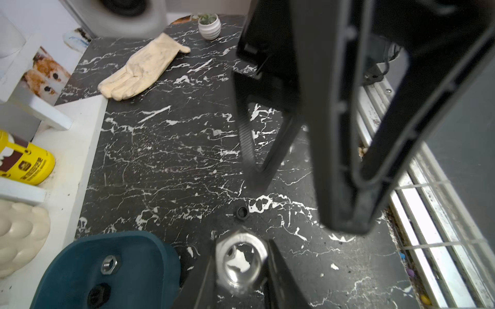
Width across the large silver nut located at (239, 282), please. About 0.9 in.
